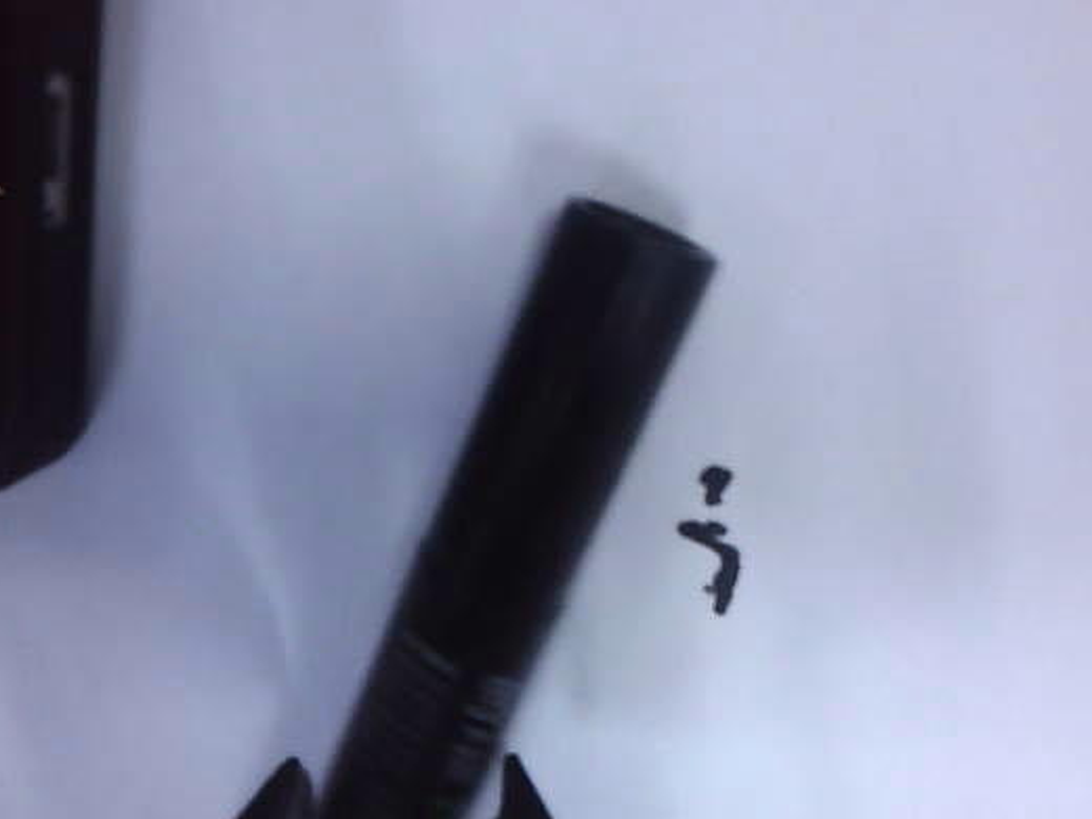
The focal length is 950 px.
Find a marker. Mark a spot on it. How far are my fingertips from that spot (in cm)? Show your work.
Where the fingertips would meet: at (410, 769), depth ~ 9.6 cm
Marker: at (521, 549), depth ~ 9.7 cm
Ahead = object depth - fingertip depth = 9.7 - 9.6 = 0.1 cm
Right of the fingertips ~ 1.1 cm
Down from the fingertips ~ -2.2 cm
Distance = sqrt(ahead**2 + right**2 + down**2) = sqrt(0.1**2 + 1.1**2 + (-2.2)**2) = 2.5 cm
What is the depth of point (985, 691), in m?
0.100
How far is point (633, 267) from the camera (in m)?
0.090
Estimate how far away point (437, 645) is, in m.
0.101
